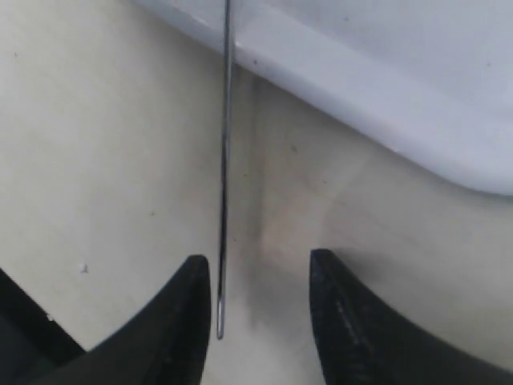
Q1. Tell me the end-effector-frame translation to the metal skewer seen at [228, 28].
A1. left 0.9 cm, up 7.4 cm, forward 2.4 cm

